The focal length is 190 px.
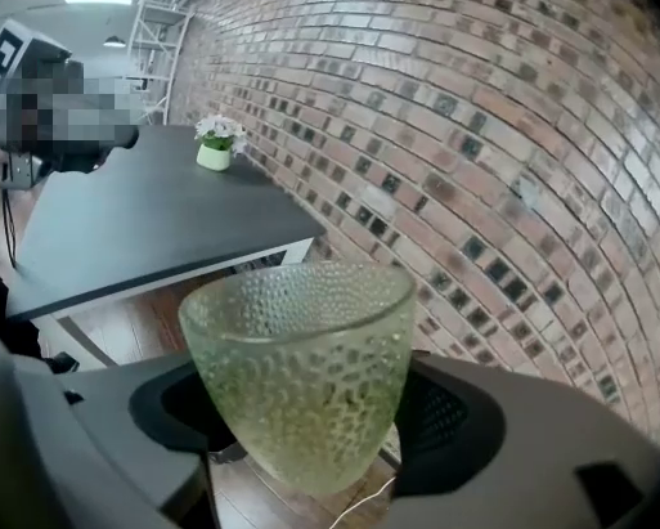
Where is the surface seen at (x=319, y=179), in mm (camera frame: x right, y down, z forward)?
(-31, -285, 615)

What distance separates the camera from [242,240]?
1.410 ft

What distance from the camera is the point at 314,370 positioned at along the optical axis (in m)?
0.066

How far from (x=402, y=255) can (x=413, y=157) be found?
0.847 feet

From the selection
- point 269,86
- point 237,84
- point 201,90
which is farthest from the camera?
point 201,90

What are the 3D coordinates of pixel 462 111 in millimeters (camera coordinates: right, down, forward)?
(315, -342, 330)

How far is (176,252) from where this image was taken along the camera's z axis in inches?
12.36

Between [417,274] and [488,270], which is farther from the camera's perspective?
[417,274]

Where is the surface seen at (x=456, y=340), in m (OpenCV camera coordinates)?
(0.360, 0.216, 0.494)

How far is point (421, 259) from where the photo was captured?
1.642 feet

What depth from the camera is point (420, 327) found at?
0.550m

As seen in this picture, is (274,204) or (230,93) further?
(230,93)

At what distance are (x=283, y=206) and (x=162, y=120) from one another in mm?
2721

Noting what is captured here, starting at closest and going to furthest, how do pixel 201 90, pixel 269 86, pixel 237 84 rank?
1. pixel 269 86
2. pixel 237 84
3. pixel 201 90

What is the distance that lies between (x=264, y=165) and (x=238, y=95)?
1.553ft

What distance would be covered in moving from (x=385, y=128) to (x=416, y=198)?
20.7 centimetres

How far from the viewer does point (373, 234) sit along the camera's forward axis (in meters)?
0.561

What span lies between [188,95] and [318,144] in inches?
67.34

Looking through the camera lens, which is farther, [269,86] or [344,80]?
[269,86]

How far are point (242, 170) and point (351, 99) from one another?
1.657 feet

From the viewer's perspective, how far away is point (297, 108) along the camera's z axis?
57.3cm

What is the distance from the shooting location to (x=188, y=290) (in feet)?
3.274

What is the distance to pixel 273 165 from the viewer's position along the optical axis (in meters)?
0.722
